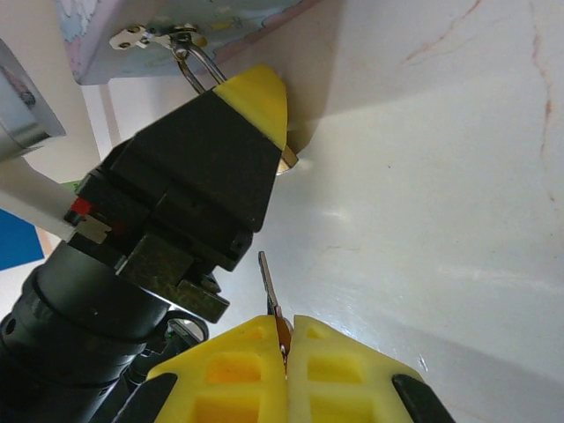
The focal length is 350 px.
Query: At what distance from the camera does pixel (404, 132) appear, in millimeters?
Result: 121
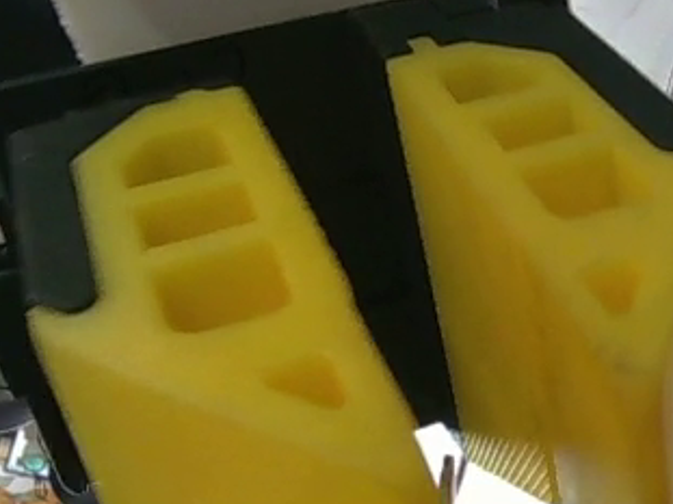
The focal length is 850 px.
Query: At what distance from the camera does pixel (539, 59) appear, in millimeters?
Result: 100
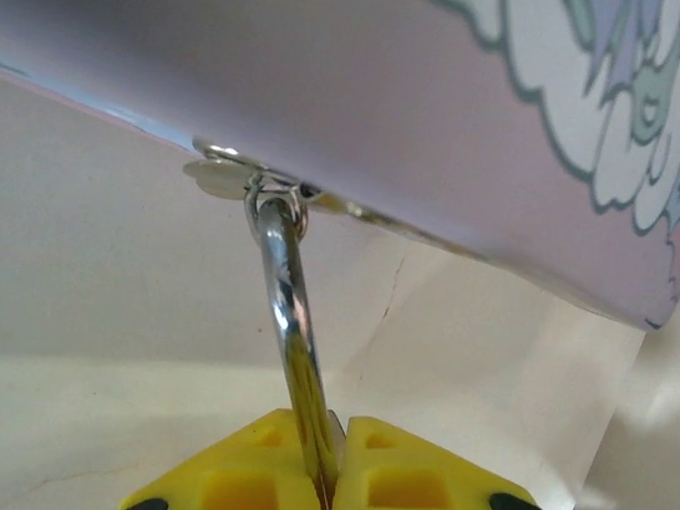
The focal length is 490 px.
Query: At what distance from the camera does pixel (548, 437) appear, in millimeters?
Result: 353
